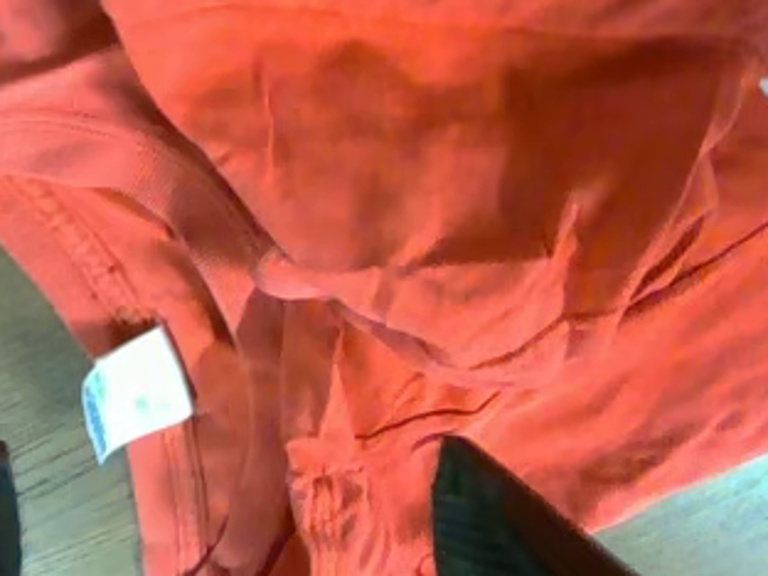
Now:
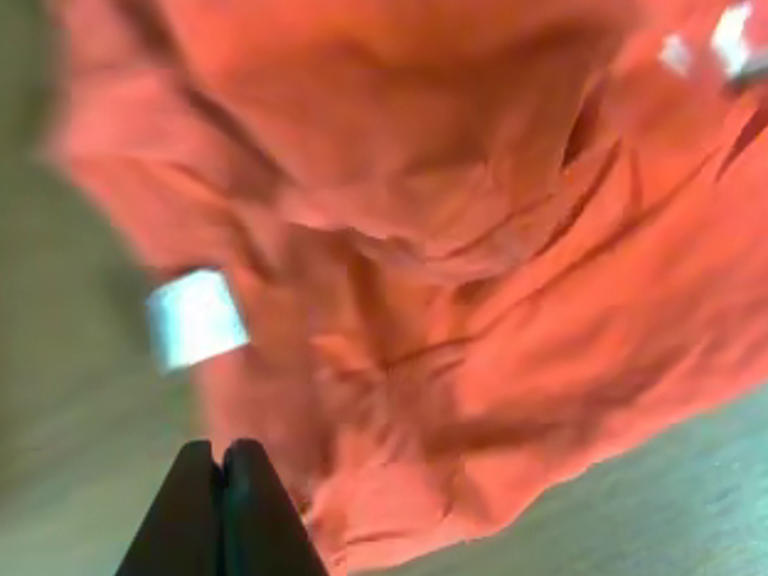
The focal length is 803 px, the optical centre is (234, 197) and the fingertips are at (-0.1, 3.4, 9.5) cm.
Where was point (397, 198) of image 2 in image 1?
[427, 291]
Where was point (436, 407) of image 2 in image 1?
[416, 482]
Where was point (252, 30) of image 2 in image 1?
[234, 30]
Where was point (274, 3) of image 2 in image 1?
out of view
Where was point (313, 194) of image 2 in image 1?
[310, 272]
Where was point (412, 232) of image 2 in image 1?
[440, 337]
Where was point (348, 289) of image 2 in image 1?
[328, 358]
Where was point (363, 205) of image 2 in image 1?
[378, 295]
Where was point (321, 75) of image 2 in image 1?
[329, 100]
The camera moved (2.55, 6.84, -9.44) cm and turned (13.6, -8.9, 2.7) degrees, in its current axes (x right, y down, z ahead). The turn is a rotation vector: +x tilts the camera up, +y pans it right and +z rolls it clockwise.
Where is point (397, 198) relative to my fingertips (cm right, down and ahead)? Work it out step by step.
Same point in image 1: (427, 291)
Lens distortion: small
Corrected for the turn = (427, 291) rotated by (-13.6, 8.9, -2.7) degrees = (592, 491)
Disparity in y = 491 − 198 = 293 px
Pixels from centre = 491 − 197 = 294 px
Depth = (focal length × move down − pixels from centre × move ahead) ÷ disparity = (803 × 6.84 − 294 × (-9.44)) ÷ 293 = (5492.52 − (-2775.36)) ÷ 293 = 8267.88 ÷ 293 = 28.2 cm
Right of the camera = (x − centre x) × depth ÷ focal length = (397 − 234) × 28.2 ÷ 803 = 5.7 cm
Down from the camera = (y − centre y) × depth ÷ focal length = (198 − 197) × 28.2 ÷ 803 = 0.0 cm
From the fingertips = (right, down, depth) − fingertips = (5.7, 0.0, 28.2) − (-0.1, 3.4, 9.5) = (5.8, -3.4, 18.7) cm
Between the fingers? no
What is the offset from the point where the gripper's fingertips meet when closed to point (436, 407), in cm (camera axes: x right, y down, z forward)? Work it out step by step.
Same point in image 1: (416, 482)
Lens distortion: small
Corrected for the turn = (416, 482) rotated by (-13.6, 8.9, -2.7) degrees = (608, 731)
Disparity in y = 731 − 407 = 324 px
Pixels from centre = 731 − 197 = 534 px
Depth = (focal length × move down − pixels from centre × move ahead) ÷ disparity = (803 × 6.84 − 534 × (-9.44)) ÷ 324 = (5492.52 − (-5040.96)) ÷ 324 = 10533.48 ÷ 324 = 32.5 cm
Right of the camera = (x − centre x) × depth ÷ focal length = (436 − 234) × 32.5 ÷ 803 = 8.2 cm
Down from the camera = (y − centre y) × depth ÷ focal length = (407 − 197) × 32.5 ÷ 803 = 8.5 cm
From the fingertips = (right, down, depth) − fingertips = (8.2, 8.5, 32.5) − (-0.1, 3.4, 9.5) = (8.3, 5.1, 23.0) cm
Between the fingers? no
